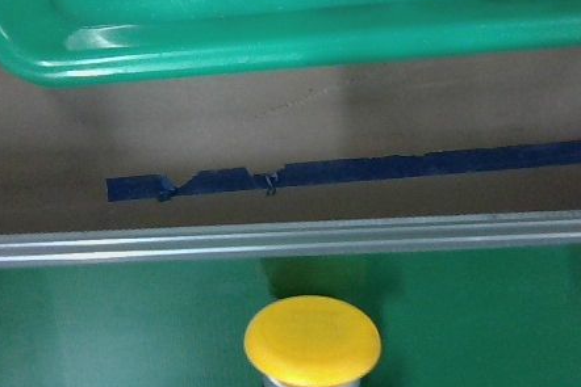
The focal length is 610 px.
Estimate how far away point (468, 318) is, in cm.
19.8
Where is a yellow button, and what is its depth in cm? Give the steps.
Location: (312, 343)
Edge pixels: (245, 344), (380, 344)
Apparent size = 380 - 245 = 135 px
True size ~ 4.3 cm
Depth = focal length * true size / apparent size = 610 * 4.3 / 135 = 19.4 cm
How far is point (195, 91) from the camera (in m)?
0.247
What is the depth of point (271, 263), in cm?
19.4
